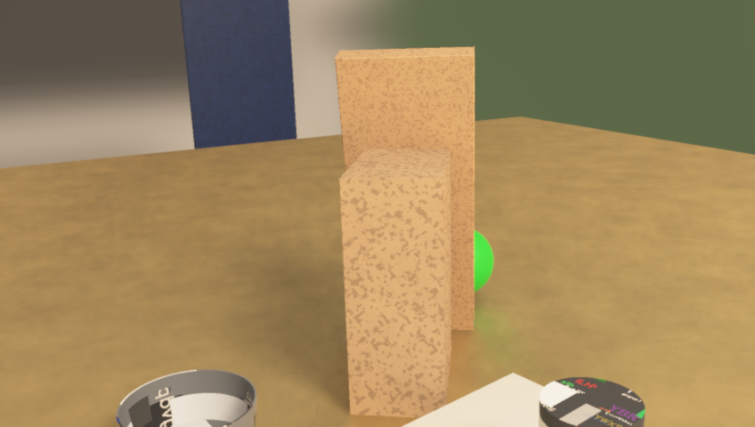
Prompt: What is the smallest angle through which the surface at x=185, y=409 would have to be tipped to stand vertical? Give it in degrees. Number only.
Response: 11

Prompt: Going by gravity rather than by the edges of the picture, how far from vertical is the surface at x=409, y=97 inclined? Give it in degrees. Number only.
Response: 13

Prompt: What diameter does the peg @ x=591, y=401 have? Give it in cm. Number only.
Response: 4.2

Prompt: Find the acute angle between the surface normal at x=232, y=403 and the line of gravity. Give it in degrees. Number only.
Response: 80

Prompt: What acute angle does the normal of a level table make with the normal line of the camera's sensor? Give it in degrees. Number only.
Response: 75

